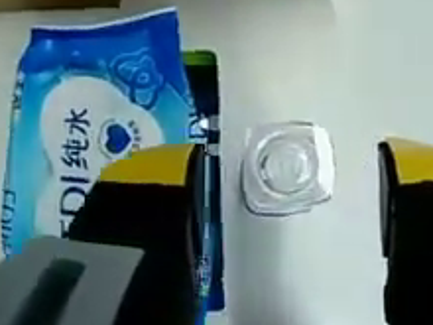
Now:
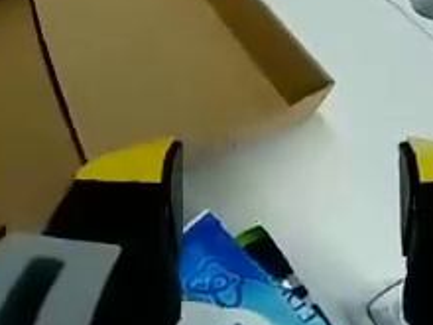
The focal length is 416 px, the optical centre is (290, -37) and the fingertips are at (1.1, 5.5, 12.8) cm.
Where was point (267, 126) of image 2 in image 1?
out of view
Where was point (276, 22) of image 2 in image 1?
out of view
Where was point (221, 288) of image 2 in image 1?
[142, 85]
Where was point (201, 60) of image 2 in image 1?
out of view
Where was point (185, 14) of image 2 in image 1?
out of view
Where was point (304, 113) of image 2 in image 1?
out of view
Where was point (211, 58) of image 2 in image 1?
out of view
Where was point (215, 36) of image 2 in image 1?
out of view
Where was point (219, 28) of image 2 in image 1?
out of view
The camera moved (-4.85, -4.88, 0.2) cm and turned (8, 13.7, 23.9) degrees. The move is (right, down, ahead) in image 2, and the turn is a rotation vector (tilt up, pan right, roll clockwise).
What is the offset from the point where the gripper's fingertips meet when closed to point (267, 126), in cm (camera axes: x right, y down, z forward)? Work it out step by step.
Same point in image 1: out of view, so can't triangulate
Depth ≈ 23.5 cm
Right of the camera ≈ -1.3 cm
Down from the camera ≈ 9.8 cm
Offset = (right, down, depth) - fingertips = (-1.3, 9.8, 23.5) - (1.1, 5.5, 12.8) = (-2.4, 4.3, 10.7) cm
Between the fingers? no
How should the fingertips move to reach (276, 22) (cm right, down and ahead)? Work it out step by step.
Same point in image 1: out of view, so can't triangulate
Depth ≈ 29.9 cm
Right of the camera = (x - centre x) × depth / focal length = (276 - 290) × 29.9 / 416 = -1.0 cm
Down from the camera = (y - centre y) × depth / focal length = (22 - (-37)) × 29.9 / 416 = 4.2 cm
Offset = (right, down, depth) - fingertips = (-1.0, 4.2, 29.9) - (1.1, 5.5, 12.8) = (-2.1, -1.3, 17.1) cm
Between the fingers? no
